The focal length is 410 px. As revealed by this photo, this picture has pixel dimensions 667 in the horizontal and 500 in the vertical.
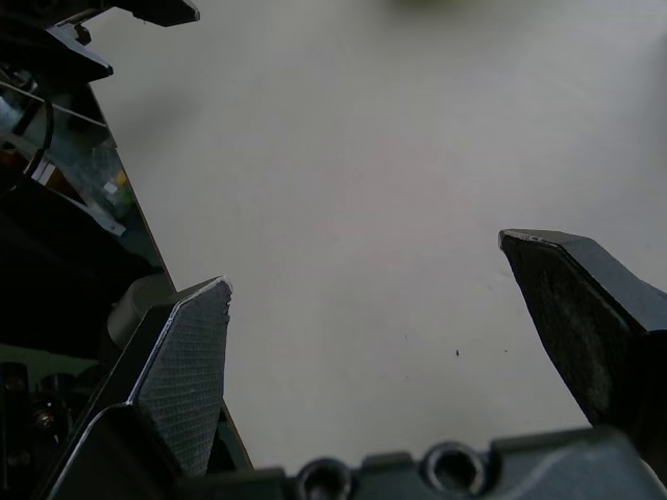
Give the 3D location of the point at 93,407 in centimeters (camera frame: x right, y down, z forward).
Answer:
(-3.5, 2.4, 5.9)

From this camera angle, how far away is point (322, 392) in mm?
158

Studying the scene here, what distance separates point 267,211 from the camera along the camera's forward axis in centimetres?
22.1

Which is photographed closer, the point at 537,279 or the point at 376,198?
the point at 537,279

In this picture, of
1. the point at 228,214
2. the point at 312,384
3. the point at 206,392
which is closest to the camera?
the point at 206,392

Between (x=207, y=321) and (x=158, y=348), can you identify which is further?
(x=207, y=321)

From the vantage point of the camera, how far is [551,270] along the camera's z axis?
0.262 feet

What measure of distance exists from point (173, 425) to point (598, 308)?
73 millimetres

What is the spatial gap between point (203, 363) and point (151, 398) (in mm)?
20

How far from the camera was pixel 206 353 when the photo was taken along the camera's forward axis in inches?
3.33

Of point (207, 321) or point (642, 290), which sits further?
point (207, 321)

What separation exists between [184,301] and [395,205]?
0.399 ft

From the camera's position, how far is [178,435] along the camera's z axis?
6.9 cm

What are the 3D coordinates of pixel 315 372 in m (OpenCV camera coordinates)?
(-0.007, 0.050, 0.163)

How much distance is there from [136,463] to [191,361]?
0.062ft

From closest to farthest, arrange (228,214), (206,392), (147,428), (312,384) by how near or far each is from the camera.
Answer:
(147,428) → (206,392) → (312,384) → (228,214)

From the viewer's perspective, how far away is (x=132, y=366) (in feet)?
0.211

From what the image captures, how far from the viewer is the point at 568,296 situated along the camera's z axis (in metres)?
0.074

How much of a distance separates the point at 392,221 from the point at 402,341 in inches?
2.14

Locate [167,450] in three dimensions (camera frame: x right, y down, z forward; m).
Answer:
(-0.027, 0.032, 0.065)

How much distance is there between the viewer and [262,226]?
8.58 inches

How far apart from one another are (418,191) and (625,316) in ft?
0.413

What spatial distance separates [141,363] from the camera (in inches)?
2.54
